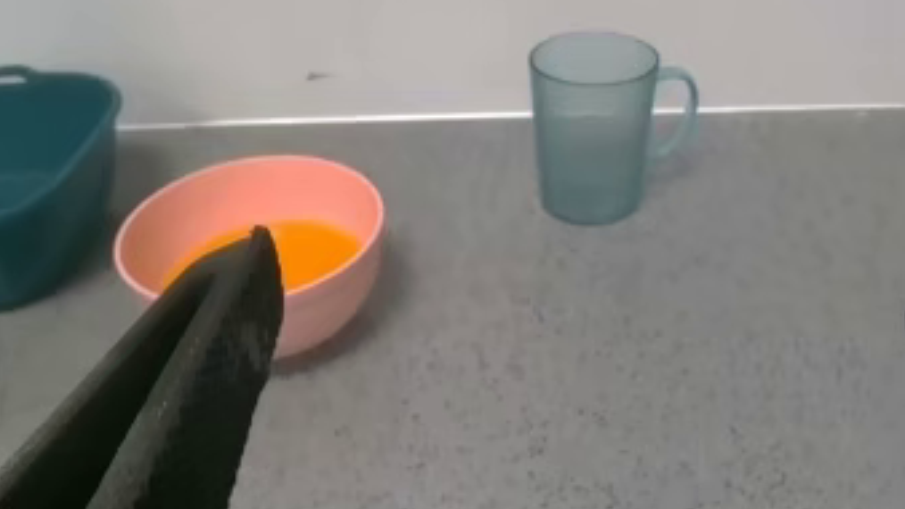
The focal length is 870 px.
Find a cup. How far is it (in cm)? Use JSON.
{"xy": [577, 127], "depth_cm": 55.0}
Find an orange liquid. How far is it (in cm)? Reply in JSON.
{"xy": [317, 247], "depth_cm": 54.2}
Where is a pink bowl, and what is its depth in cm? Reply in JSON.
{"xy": [244, 194], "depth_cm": 54.4}
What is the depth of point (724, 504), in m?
0.418
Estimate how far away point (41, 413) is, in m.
0.480
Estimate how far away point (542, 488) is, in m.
0.430
